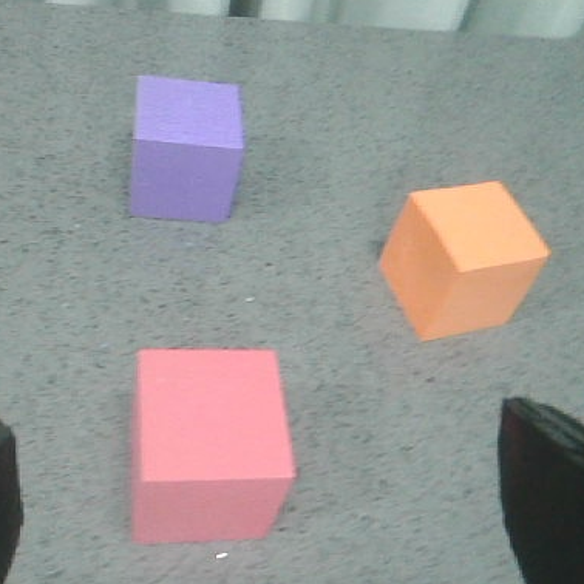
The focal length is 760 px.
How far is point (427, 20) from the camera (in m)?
0.669
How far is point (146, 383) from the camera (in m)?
0.310
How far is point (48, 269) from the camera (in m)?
0.418
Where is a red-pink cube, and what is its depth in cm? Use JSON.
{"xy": [212, 448], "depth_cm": 29.7}
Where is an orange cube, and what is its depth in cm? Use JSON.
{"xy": [462, 255], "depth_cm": 39.5}
